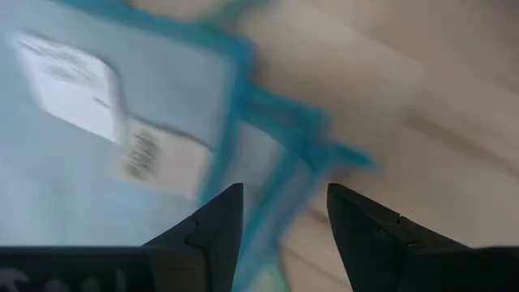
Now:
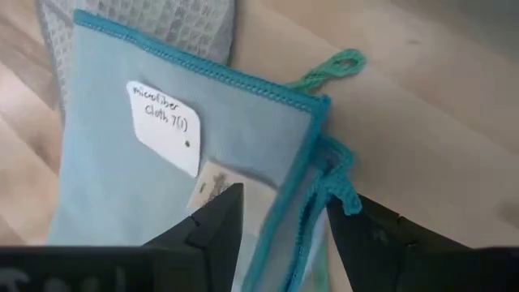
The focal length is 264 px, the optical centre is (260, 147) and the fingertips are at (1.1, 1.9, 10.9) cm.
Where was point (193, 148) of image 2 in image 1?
[110, 106]
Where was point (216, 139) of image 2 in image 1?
[133, 93]
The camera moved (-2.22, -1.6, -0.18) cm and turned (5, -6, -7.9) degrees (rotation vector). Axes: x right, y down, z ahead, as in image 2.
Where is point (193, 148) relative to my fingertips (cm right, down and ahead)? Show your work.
Same point in image 1: (110, 106)
Lens distortion: small
Without the rotation = (110, 106) rotated by (-5, 6, 7.9) degrees = (151, 114)
Disparity in x = 151 - 193 = -42 px
Pixels from centre = 151 - 260 = -109 px
Depth = (focal length × move right - pixels from centre × move ahead) / disparity = (264 × (-2.22) - (-109) × (-0.18)) / (-42) = (-586.08 - 19.62) / (-42) = -605.7 / (-42) = 14.4 cm
Right of the camera = (x - centre x) × depth / focal length = (193 - 260) × 14.4 / 264 = -3.7 cm
Down from the camera = (y - centre y) × depth / focal length = (148 - 147) × 14.4 / 264 = 0.1 cm
From the fingertips = (right, down, depth) - fingertips = (-3.7, 0.1, 14.4) - (1.1, 1.9, 10.9) = (-4.8, -1.8, 3.5) cm
Is that point where the fingertips would close? no
